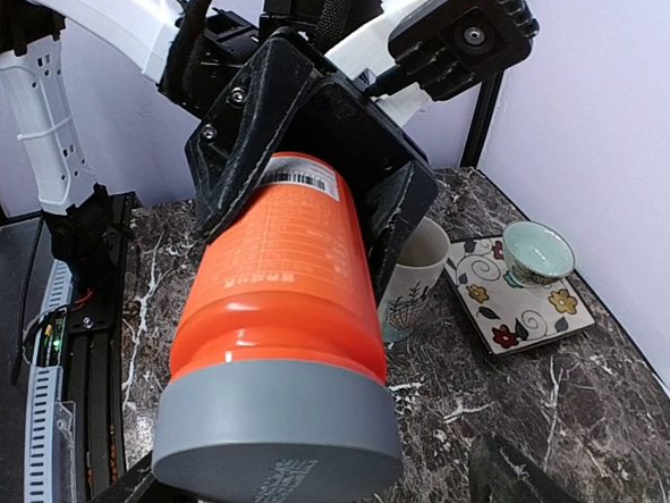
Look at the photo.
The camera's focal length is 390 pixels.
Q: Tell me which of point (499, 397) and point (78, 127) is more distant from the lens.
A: Point (78, 127)
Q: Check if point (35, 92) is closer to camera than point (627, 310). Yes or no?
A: Yes
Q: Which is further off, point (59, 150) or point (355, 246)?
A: Point (59, 150)
